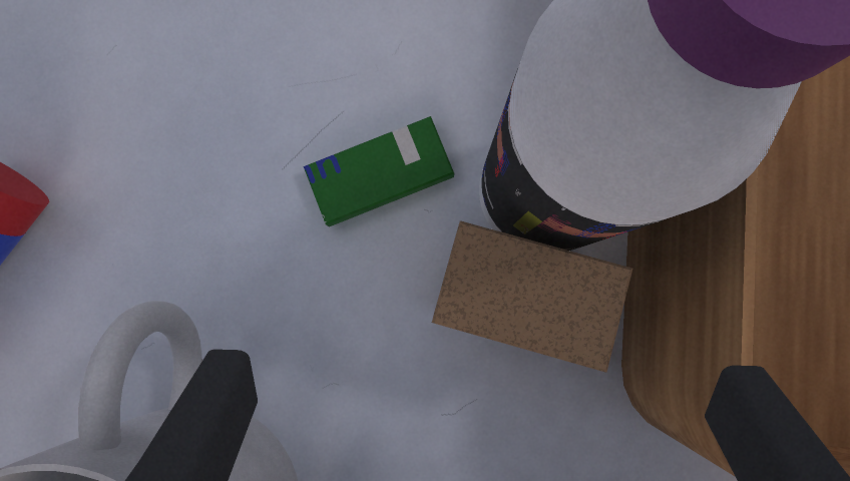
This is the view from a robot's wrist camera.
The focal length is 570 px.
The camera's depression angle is 84°.
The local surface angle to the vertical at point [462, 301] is 90°.
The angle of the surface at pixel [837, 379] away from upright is 90°.
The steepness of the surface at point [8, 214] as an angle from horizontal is 73°.
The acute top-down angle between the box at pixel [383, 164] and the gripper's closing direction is 23°.
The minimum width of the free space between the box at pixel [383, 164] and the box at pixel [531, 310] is 0.025 m.
